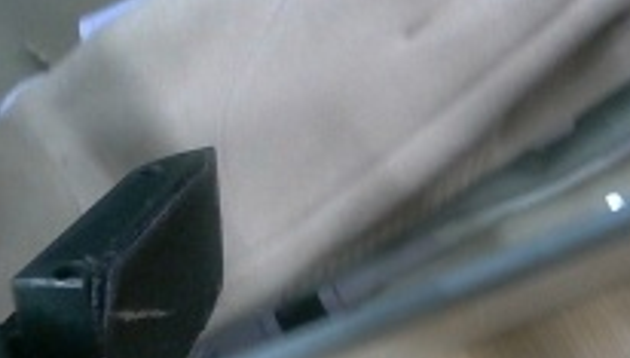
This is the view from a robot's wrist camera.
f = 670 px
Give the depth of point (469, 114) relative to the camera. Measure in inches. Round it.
Looks like 6 inches.
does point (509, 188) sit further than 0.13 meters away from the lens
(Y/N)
Y.
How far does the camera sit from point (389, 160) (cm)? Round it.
About 16 centimeters from the camera.
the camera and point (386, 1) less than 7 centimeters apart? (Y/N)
N.
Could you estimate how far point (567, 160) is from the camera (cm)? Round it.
Point (567, 160) sits about 22 centimeters away.
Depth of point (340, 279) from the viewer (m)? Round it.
Its depth is about 0.22 meters.
